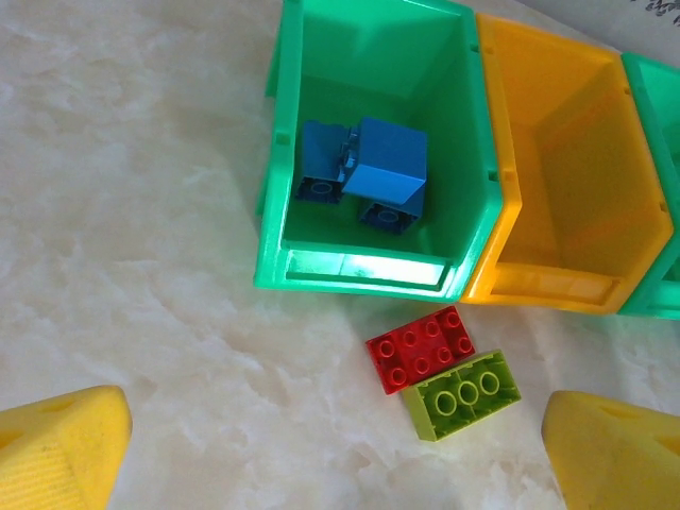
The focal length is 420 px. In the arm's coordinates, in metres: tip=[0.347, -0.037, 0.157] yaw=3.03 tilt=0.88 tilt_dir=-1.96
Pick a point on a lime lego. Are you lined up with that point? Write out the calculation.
Lime lego: pixel (462, 393)
Going straight down, the gripper lands at: (246, 418)
Offset right in the picture ≈ 0.123 m
Offset up in the picture ≈ 0.015 m
Picture right, in the arm's axes = (cos(yaw), sin(yaw)) = (cos(3.03), sin(3.03)) = (-0.994, 0.111)
Picture up, in the arm's axes = (-sin(yaw), cos(yaw)) = (-0.111, -0.994)
Move = offset right × picture right + offset up × picture up = 0.123 × (-0.994, 0.111) + 0.015 × (-0.111, -0.994) = (-0.124, -0.001) m
Goal = tip + move = (0.347, -0.037) + (-0.124, -0.001) = (0.223, -0.038) m
Distance to move = √((-0.124)² + (-0.001)²) = 0.124 m
Lined up (within 0.02 m)? 0.124 ≥ 0.02, so no
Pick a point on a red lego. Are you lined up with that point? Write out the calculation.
Red lego: pixel (422, 349)
Going straight down, the gripper lands at: (246, 418)
Offset right in the picture ≈ 0.094 m
Offset up in the picture ≈ 0.039 m
Picture right, in the arm's axes = (cos(yaw), sin(yaw)) = (cos(3.03), sin(3.03)) = (-0.994, 0.111)
Picture up, in the arm's axes = (-sin(yaw), cos(yaw)) = (-0.111, -0.994)
Move = offset right × picture right + offset up × picture up = 0.094 × (-0.994, 0.111) + 0.039 × (-0.111, -0.994) = (-0.098, -0.028) m
Goal = tip + move = (0.347, -0.037) + (-0.098, -0.028) = (0.249, -0.065) m
Distance to move = √((-0.098)² + (-0.028)²) = 0.102 m
Lined up (within 0.02 m)? 0.102 ≥ 0.02, so no
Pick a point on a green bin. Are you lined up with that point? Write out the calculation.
Green bin: pixel (361, 272)
Going straight down, the gripper lands at: (246, 418)
Offset right in the picture ≈ 0.049 m
Offset up in the picture ≈ 0.074 m
Picture right, in the arm's axes = (cos(yaw), sin(yaw)) = (cos(3.03), sin(3.03)) = (-0.994, 0.111)
Picture up, in the arm's axes = (-sin(yaw), cos(yaw)) = (-0.111, -0.994)
Move = offset right × picture right + offset up × picture up = 0.049 × (-0.994, 0.111) + 0.074 × (-0.111, -0.994) = (-0.057, -0.068) m
Goal = tip + move = (0.347, -0.037) + (-0.057, -0.068) = (0.290, -0.105) m
Distance to move = √((-0.057)² + (-0.068)²) = 0.089 m
Lined up (within 0.02 m)? 0.089 ≥ 0.02, so no
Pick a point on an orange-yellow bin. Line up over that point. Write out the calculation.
Orange-yellow bin: pixel (553, 287)
Going straight down, the gripper lands at: (246, 418)
Offset right in the picture ≈ 0.173 m
Offset up in the picture ≈ 0.078 m
Picture right, in the arm's axes = (cos(yaw), sin(yaw)) = (cos(3.03), sin(3.03)) = (-0.994, 0.111)
Picture up, in the arm's axes = (-sin(yaw), cos(yaw)) = (-0.111, -0.994)
Move = offset right × picture right + offset up × picture up = 0.173 × (-0.994, 0.111) + 0.078 × (-0.111, -0.994) = (-0.181, -0.058) m
Goal = tip + move = (0.347, -0.037) + (-0.181, -0.058) = (0.166, -0.095) m
Distance to move = √((-0.181)² + (-0.058)²) = 0.190 m
Lined up before the move (within 0.02 m)? 0.190 ≥ 0.02, so no
